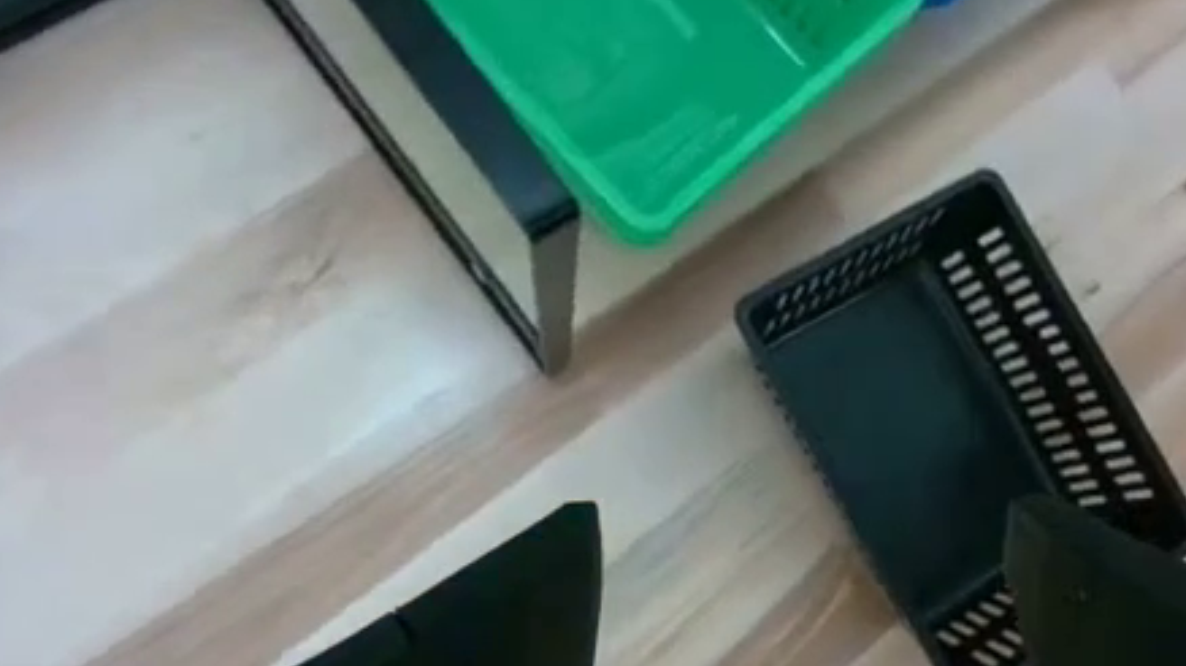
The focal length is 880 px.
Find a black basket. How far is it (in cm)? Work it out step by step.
Location: (959, 407)
Opposite edges: (846, 512), (1105, 361)
Size in the image = √((1105 − 846)² + (512 − 361)²) = 300 px
Real size ≈ 11.1 cm
Depth = focal length × real size / size in the image = 880 × 11.1 / 300 = 32.6 cm
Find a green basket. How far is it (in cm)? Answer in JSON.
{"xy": [664, 14], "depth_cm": 29.1}
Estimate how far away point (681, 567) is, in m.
0.33
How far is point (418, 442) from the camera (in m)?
0.32
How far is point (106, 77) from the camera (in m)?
0.31
